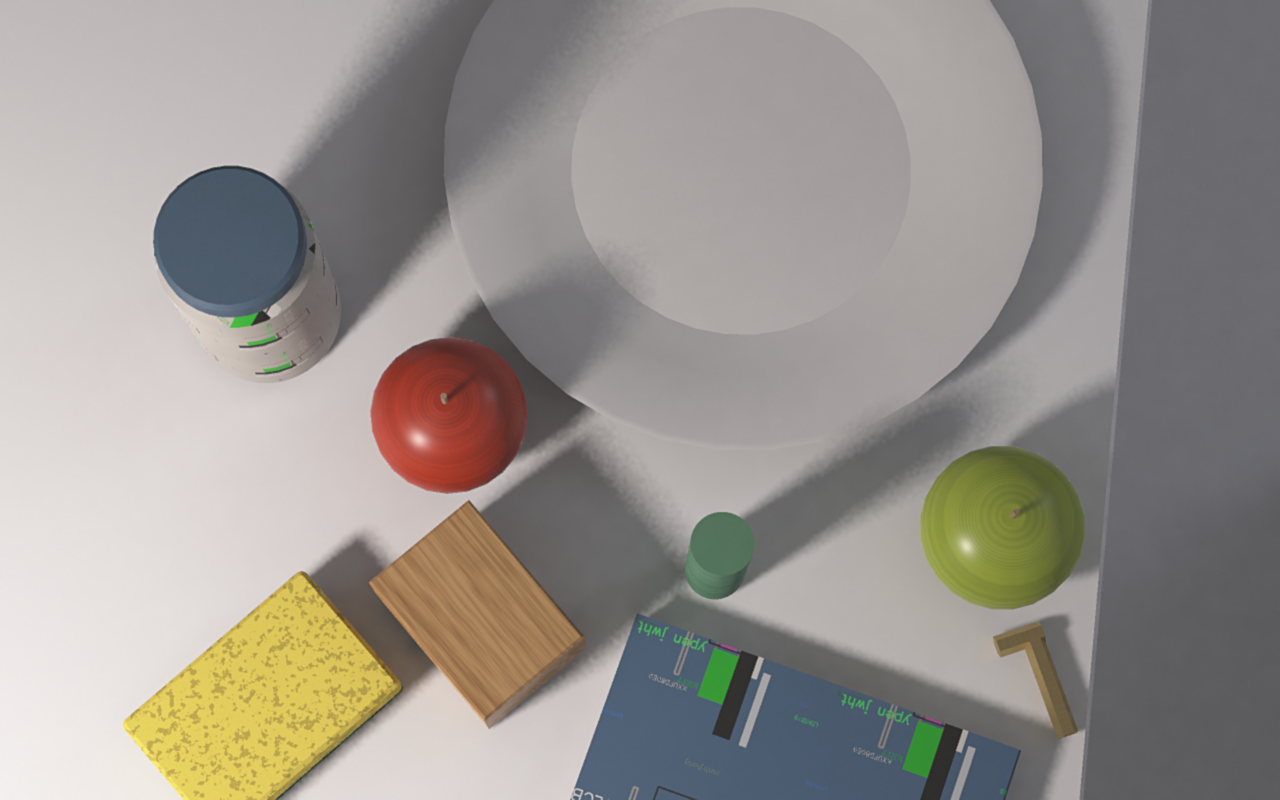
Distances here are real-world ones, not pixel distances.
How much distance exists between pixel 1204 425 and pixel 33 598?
1.149 metres

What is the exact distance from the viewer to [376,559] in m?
1.162

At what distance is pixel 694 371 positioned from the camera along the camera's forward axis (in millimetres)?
1169

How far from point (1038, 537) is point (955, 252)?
14.2cm

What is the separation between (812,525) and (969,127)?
187 mm

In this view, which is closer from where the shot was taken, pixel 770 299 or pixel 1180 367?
pixel 770 299

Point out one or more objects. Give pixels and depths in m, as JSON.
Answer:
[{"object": "sponge", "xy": [264, 700], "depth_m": 1.122}, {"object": "jar", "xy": [247, 273], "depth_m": 1.050}]

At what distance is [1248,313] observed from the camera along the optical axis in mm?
2093

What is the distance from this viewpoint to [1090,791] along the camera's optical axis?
6.627 feet

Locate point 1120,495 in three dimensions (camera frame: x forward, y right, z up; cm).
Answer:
(206.4, 36.3, -7.2)

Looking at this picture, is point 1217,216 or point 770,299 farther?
point 1217,216

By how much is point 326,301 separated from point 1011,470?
0.289m

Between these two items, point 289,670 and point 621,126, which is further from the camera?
point 621,126

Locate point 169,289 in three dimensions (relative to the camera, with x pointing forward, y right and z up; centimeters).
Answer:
(106.7, -18.4, 4.3)

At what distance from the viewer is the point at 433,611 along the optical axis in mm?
1112

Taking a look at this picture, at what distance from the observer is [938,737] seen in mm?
1134

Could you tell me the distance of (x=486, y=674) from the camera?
1.108m

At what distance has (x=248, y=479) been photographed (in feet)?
3.831
